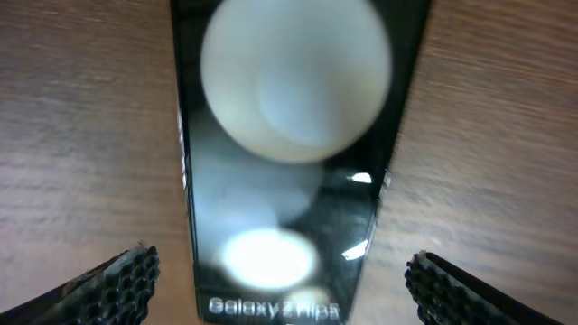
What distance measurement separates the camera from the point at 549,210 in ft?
0.392

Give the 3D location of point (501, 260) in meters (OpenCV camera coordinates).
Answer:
(0.096, 0.044, 0.131)

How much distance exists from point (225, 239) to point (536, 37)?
5.06 inches

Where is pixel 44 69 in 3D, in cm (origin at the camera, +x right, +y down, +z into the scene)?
(-8.0, -3.1, 9.5)

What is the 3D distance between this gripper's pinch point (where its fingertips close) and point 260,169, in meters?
0.035

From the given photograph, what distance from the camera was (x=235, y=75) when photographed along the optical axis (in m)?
0.091

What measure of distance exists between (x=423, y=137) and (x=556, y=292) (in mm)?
112

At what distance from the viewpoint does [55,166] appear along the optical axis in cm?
11.0

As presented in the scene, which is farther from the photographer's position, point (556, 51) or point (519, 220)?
point (519, 220)

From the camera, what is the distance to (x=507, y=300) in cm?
6.4

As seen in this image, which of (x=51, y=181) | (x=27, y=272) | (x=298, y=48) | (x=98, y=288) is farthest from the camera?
(x=27, y=272)

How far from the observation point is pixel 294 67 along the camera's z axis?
0.302 feet

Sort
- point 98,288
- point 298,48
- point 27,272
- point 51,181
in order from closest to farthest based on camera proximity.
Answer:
point 98,288, point 298,48, point 51,181, point 27,272

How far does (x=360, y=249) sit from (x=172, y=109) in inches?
3.66

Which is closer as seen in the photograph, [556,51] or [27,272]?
[556,51]

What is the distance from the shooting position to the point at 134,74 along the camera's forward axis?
0.314 ft

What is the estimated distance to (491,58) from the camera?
94 mm

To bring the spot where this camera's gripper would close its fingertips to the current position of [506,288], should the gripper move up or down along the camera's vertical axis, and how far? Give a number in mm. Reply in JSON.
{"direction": "down", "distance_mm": 26}

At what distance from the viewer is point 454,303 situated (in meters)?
0.077

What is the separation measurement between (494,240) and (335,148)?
0.085 meters

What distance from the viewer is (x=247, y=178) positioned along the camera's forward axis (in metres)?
0.108

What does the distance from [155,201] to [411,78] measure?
105mm

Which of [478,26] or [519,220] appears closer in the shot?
[478,26]

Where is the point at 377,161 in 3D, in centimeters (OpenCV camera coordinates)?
(3.2, -0.1, 10.7)

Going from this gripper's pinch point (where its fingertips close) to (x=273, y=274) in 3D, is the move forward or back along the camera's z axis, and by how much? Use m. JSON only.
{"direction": "forward", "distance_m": 0.031}

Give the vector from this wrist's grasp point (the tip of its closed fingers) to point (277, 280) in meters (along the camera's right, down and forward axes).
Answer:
(-0.004, 0.018, 0.033)

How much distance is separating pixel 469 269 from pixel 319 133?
9.8cm
